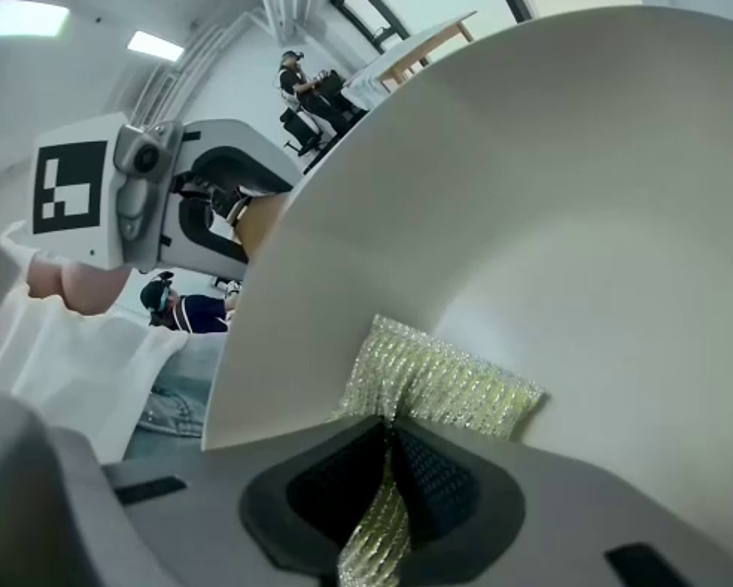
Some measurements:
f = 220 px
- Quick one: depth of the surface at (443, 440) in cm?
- 7.4 centimetres.
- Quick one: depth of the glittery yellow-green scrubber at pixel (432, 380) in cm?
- 11.8 centimetres.
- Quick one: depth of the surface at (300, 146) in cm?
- 369.1 centimetres.
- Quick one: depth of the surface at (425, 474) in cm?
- 7.3 centimetres.
